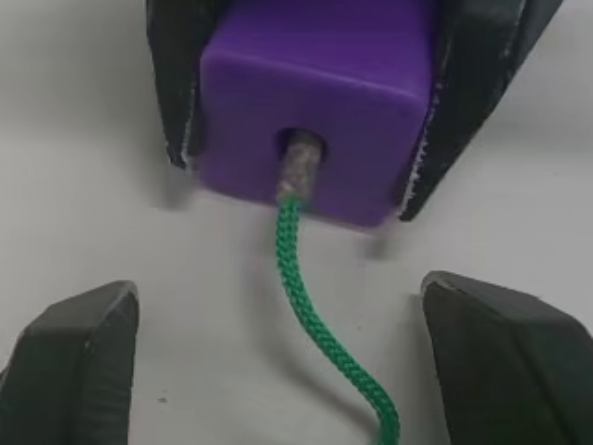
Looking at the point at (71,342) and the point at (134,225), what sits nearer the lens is the point at (71,342).
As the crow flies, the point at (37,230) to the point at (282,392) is 42 mm.
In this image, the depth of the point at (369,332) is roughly 100 mm.
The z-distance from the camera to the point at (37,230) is 102 mm.
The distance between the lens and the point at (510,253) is 109 mm.
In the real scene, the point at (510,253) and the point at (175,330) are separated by 50 mm, point to point.
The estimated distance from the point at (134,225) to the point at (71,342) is 37 mm.
